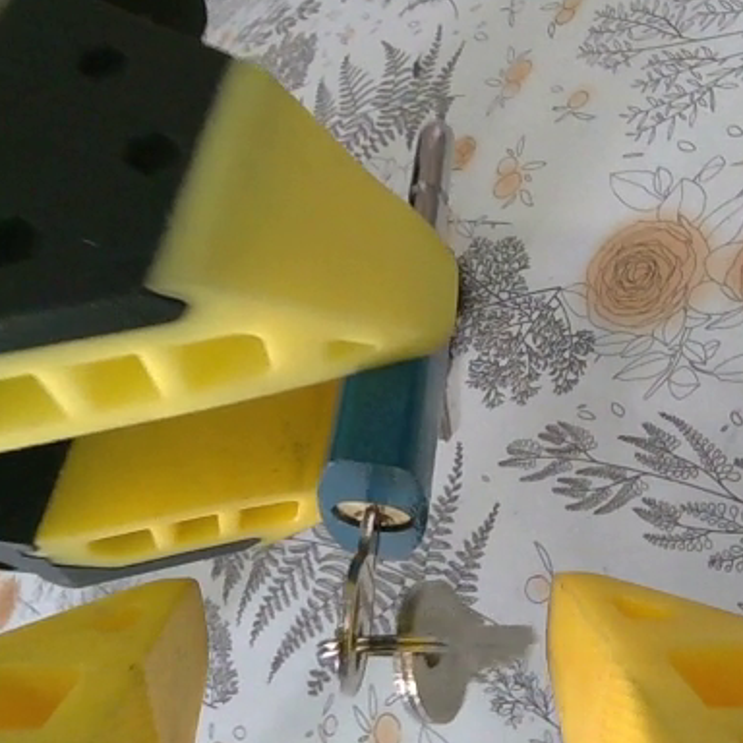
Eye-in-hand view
[request] To line the hand up with the blue padlock, how far left or right, and how far up or down, in cm? Use signs: + is right and down.
[reply] [0.1, -2.1]
[request] How far away does the blue padlock sit from the point where this was shot, in cm?
[reply] 8.8
